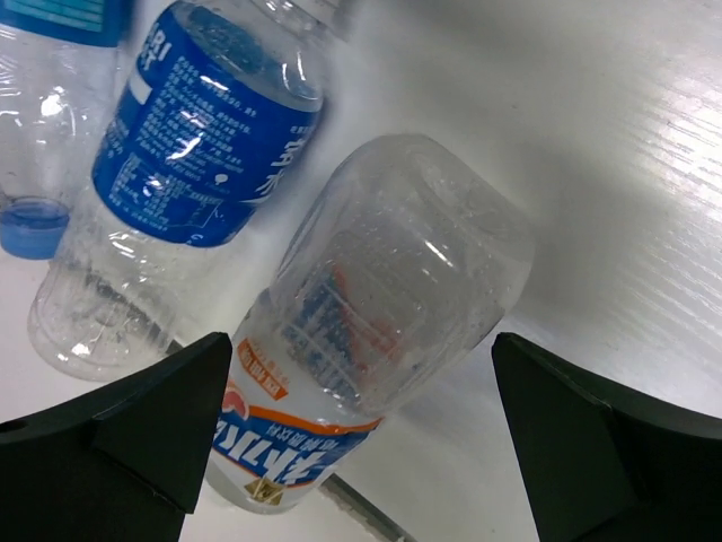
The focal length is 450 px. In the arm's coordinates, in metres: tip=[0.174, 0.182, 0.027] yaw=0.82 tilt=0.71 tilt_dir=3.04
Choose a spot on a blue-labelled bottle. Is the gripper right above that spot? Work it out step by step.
Blue-labelled bottle: at (221, 102)
Spot straight below the gripper: (360, 341)
Gap right in the picture ≈ -0.043 m
Gap up in the picture ≈ 0.075 m
Picture right, in the arm's axes = (cos(yaw), sin(yaw)) = (cos(0.82), sin(0.82)) = (0.682, 0.731)
Picture up, in the arm's axes = (-sin(yaw), cos(yaw)) = (-0.731, 0.682)
Move = gap right × picture right + gap up × picture up = -0.043 × (0.682, 0.731) + 0.075 × (-0.731, 0.682) = (-0.084, 0.020) m
New position = tip + move = (0.174, 0.182) + (-0.084, 0.020) = (0.090, 0.202) m
Length of the move = √((-0.084)² + 0.020²) = 0.086 m
Lined up (within 0.02 m)? 0.086 ≥ 0.02, so no
